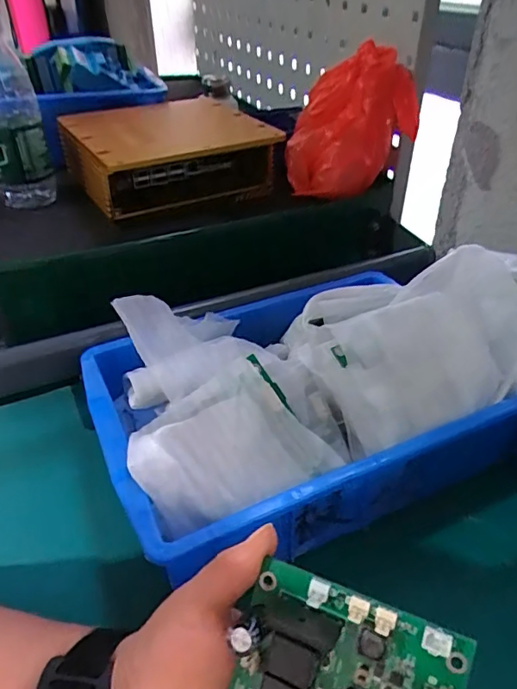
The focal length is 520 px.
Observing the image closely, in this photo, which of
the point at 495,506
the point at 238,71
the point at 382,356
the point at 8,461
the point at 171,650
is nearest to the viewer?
the point at 171,650

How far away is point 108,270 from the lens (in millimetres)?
522

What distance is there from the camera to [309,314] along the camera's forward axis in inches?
16.06

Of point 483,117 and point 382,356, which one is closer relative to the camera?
point 382,356

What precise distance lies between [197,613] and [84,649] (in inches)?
2.74

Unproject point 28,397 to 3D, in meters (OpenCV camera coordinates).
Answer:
(-0.219, 0.050, 0.495)

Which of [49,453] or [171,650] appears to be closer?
[171,650]

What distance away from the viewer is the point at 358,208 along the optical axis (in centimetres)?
55.8

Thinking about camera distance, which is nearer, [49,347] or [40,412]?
[49,347]

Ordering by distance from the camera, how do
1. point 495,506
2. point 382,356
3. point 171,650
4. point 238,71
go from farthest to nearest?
point 238,71 > point 495,506 > point 382,356 > point 171,650

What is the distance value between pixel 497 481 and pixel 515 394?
8.2 centimetres

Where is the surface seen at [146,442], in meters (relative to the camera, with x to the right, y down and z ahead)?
(-0.067, 0.059, 0.312)

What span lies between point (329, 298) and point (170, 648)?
0.860 ft

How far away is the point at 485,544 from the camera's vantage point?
14.28 inches

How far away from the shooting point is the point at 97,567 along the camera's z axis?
0.364m

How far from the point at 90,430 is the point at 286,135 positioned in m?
0.346

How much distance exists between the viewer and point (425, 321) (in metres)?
0.343

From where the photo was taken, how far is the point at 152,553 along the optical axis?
276 mm

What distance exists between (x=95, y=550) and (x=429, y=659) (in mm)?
244

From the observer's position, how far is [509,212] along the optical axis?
21.73 inches

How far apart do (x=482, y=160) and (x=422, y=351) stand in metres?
0.327

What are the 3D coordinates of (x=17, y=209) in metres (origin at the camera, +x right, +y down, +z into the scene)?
(-0.250, -0.140, 0.541)

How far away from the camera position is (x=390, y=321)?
353mm
